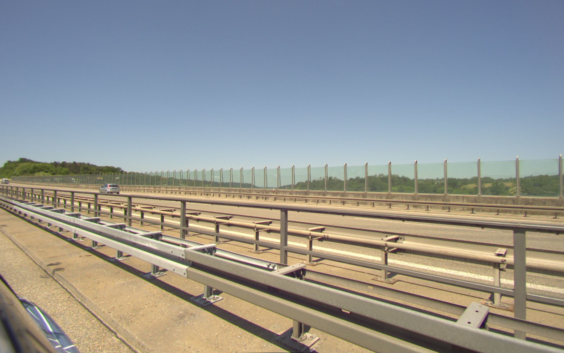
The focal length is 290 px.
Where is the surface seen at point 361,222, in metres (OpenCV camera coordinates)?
(3.76, 2.03, 13.12)

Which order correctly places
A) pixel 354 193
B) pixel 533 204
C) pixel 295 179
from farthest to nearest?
pixel 295 179
pixel 354 193
pixel 533 204

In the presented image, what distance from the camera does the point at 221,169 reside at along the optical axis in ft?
125

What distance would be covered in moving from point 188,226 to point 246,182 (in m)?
24.0

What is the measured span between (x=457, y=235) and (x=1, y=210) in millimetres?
19866

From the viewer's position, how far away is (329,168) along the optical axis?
27.3 m

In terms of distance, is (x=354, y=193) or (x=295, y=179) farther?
(x=295, y=179)

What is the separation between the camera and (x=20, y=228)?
8.73m

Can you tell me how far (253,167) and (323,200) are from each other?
10.9 metres

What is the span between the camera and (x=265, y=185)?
32.5m

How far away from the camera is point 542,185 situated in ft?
57.2

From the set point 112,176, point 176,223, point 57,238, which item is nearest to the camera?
point 57,238

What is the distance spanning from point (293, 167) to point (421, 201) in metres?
12.6

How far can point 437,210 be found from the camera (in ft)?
68.6

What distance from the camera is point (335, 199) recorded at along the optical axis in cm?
2517

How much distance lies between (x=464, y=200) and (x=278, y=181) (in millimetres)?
17237

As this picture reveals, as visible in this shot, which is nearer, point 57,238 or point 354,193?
point 57,238

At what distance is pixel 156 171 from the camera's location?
1968 inches

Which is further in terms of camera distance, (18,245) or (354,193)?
(354,193)

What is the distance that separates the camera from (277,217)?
14.6 m

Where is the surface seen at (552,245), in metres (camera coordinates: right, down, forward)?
(7.49, 1.86, 7.99)

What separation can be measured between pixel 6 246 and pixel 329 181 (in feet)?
77.5

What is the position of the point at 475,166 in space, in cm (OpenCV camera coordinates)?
(1332, -59, 1976)
